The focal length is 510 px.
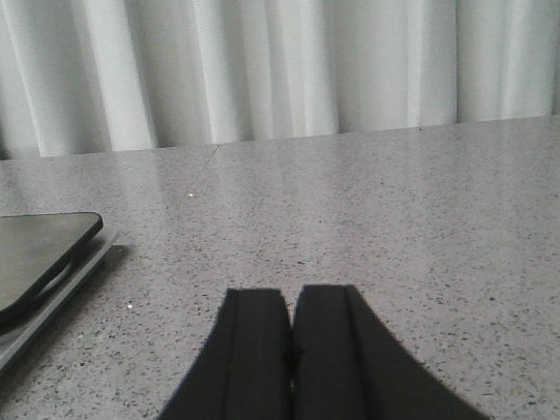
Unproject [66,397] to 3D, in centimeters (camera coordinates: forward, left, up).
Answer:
(26.2, 10.7, -9.4)

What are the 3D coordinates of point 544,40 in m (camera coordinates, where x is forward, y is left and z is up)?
(0.640, -0.334, 0.214)

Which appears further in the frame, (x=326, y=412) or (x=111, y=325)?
(x=111, y=325)

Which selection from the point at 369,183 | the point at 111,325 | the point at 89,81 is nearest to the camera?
the point at 111,325

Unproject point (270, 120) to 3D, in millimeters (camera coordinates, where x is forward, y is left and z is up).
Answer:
(722, 13, 128)

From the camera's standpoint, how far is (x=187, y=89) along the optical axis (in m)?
0.720

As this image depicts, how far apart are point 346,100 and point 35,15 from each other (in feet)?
1.394

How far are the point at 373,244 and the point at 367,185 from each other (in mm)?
126

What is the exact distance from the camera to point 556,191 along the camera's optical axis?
1.439ft

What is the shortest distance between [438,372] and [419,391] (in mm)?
194

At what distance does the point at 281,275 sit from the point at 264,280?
12 mm

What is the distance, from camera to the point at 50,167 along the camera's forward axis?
2.211ft

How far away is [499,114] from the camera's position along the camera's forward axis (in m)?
0.682

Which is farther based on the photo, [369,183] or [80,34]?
[80,34]

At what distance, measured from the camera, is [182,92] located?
2.367 feet

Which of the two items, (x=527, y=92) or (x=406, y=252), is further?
(x=527, y=92)

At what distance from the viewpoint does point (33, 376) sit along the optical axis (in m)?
0.281

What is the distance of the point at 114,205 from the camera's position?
51.6cm

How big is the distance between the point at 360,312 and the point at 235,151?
0.576 m

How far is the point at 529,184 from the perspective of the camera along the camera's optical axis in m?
0.459

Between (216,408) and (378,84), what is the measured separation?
0.663 meters

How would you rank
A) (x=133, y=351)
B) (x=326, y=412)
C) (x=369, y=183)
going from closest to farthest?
1. (x=326, y=412)
2. (x=133, y=351)
3. (x=369, y=183)

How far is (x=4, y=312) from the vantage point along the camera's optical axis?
11.02 inches
